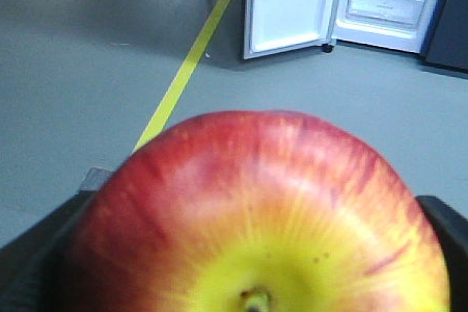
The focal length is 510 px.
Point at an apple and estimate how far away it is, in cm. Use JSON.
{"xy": [255, 240], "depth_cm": 8.7}
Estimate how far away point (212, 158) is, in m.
0.091
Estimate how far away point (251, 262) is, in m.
0.087
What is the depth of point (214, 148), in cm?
9.3
